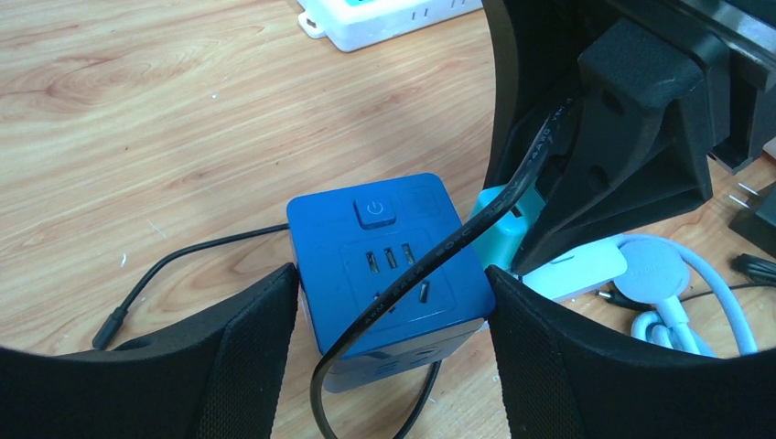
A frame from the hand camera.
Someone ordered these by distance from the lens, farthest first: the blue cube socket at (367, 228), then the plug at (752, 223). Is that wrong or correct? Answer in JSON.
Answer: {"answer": "wrong"}
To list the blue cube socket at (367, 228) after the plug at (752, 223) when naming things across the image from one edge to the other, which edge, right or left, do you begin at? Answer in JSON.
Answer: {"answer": "right"}
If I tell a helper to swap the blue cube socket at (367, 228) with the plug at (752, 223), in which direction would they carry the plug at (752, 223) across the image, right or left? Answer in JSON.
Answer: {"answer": "left"}
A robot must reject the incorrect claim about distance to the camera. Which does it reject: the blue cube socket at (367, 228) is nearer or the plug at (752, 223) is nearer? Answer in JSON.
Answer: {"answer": "the plug is nearer"}
